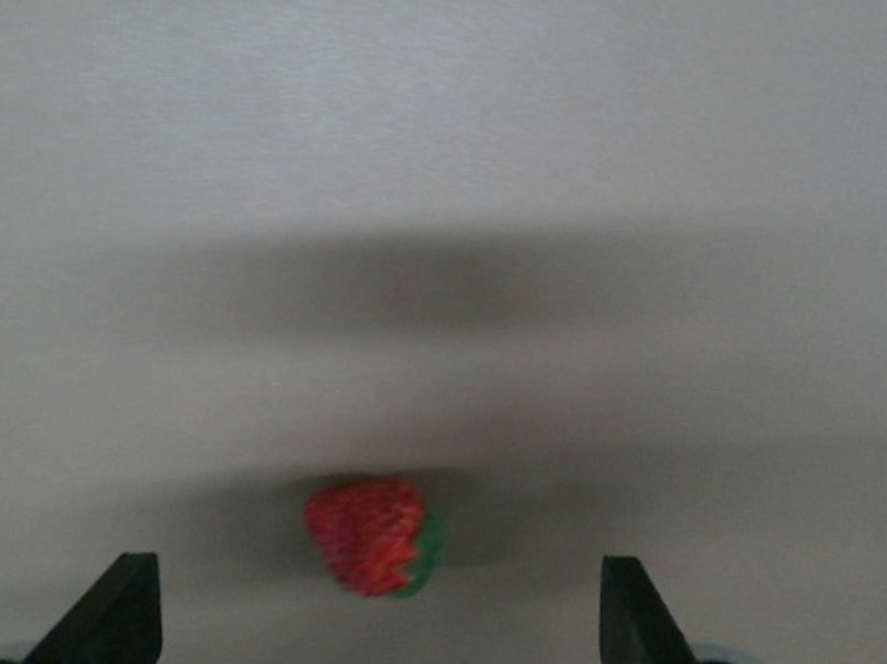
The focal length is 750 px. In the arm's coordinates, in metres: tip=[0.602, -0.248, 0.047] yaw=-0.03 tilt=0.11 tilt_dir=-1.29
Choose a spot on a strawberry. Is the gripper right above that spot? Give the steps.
Strawberry: at (378, 536)
Going straight down, the gripper lands at: (386, 487)
Offset right in the image ≈ -0.002 m
Offset up in the image ≈ -0.009 m
Image right, in the arm's axes = (cos(yaw), sin(yaw)) = (cos(-0.03), sin(-0.03)) = (1.000, -0.030)
Image up, in the arm's axes = (-sin(yaw), cos(yaw)) = (0.030, 1.000)
Move = offset right · image right + offset up · image up = -0.002 · (1.000, -0.030) + (-0.009) · (0.030, 1.000) = (-0.002, -0.009) m
Goal = tip + move = (0.602, -0.248) + (-0.002, -0.009) = (0.600, -0.257) m
Distance to move = √((-0.002)² + (-0.009)²) = 0.009 m
Lined up (within 0.02 m)? 0.009 < 0.02, so yes
